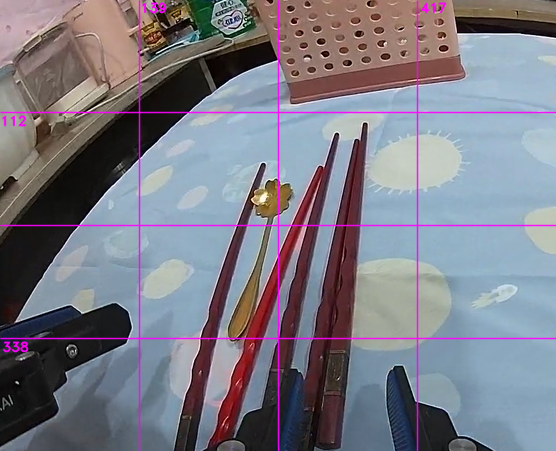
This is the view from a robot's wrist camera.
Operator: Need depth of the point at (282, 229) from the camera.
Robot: Close to 22.0 cm.
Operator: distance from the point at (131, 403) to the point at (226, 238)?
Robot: Just about 11.8 cm.
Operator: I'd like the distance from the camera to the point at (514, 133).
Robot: It's 20.8 cm away.
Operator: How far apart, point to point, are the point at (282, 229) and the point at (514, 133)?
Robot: Roughly 17.2 cm in a straight line.
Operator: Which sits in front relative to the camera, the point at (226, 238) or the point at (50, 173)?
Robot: the point at (226, 238)
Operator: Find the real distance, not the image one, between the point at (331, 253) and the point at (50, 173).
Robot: That's roughly 43.2 cm.
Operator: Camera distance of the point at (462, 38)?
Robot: 41.5 cm.
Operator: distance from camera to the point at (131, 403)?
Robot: Roughly 16.6 cm from the viewpoint.
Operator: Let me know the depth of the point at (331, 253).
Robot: 18.5 cm, roughly.
